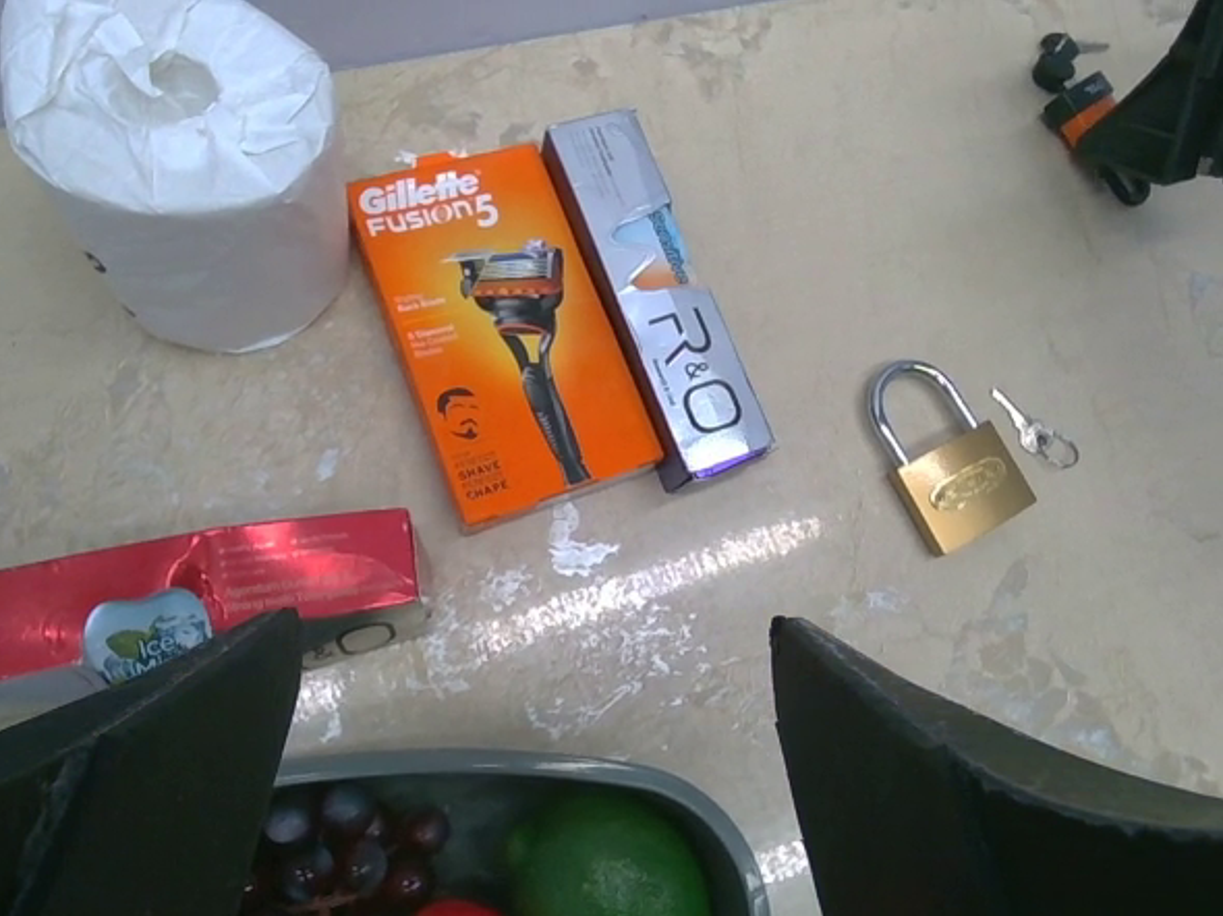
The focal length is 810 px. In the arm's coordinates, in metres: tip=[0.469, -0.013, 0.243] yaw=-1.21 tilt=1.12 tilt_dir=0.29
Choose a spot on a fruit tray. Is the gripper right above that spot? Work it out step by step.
Fruit tray: at (523, 763)
Spot straight below the gripper: (480, 691)
Gap right in the picture ≈ 0.014 m
Gap up in the picture ≈ -0.029 m
Picture right, in the arm's axes = (cos(yaw), sin(yaw)) = (cos(-1.21), sin(-1.21)) = (0.353, -0.936)
Picture up, in the arm's axes = (-sin(yaw), cos(yaw)) = (0.936, 0.353)
Move = gap right * picture right + gap up * picture up = 0.014 * (0.353, -0.936) + (-0.029) * (0.936, 0.353) = (-0.022, -0.023) m
Goal = tip + move = (0.469, -0.013) + (-0.022, -0.023) = (0.447, -0.036) m
Length of the move = sqrt((-0.022)^2 + (-0.023)^2) = 0.032 m
Lined up (within 0.02 m)? 0.032 >= 0.02, so no
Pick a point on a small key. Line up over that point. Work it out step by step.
Small key: at (1031, 425)
Spot straight below the gripper: (480, 691)
Gap right in the picture ≈ 0.301 m
Gap up in the picture ≈ 0.147 m
Picture right, in the arm's axes = (cos(yaw), sin(yaw)) = (cos(-1.21), sin(-1.21)) = (0.353, -0.936)
Picture up, in the arm's axes = (-sin(yaw), cos(yaw)) = (0.936, 0.353)
Move = gap right * picture right + gap up * picture up = 0.301 * (0.353, -0.936) + 0.147 * (0.936, 0.353) = (0.244, -0.230) m
Goal = tip + move = (0.469, -0.013) + (0.244, -0.230) = (0.713, -0.243) m
Length of the move = sqrt(0.244^2 + (-0.230)^2) = 0.335 m
Lined up already (within 0.02 m)? 0.335 >= 0.02, so no
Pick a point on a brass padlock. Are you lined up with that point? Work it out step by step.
Brass padlock: at (962, 490)
Spot straight below the gripper: (480, 691)
Gap right in the picture ≈ 0.243 m
Gap up in the picture ≈ 0.102 m
Picture right, in the arm's axes = (cos(yaw), sin(yaw)) = (cos(-1.21), sin(-1.21)) = (0.353, -0.936)
Picture up, in the arm's axes = (-sin(yaw), cos(yaw)) = (0.936, 0.353)
Move = gap right * picture right + gap up * picture up = 0.243 * (0.353, -0.936) + 0.102 * (0.936, 0.353) = (0.181, -0.191) m
Goal = tip + move = (0.469, -0.013) + (0.181, -0.191) = (0.650, -0.204) m
Length of the move = sqrt(0.181^2 + (-0.191)^2) = 0.263 m
Lined up (within 0.02 m)? 0.263 >= 0.02, so no
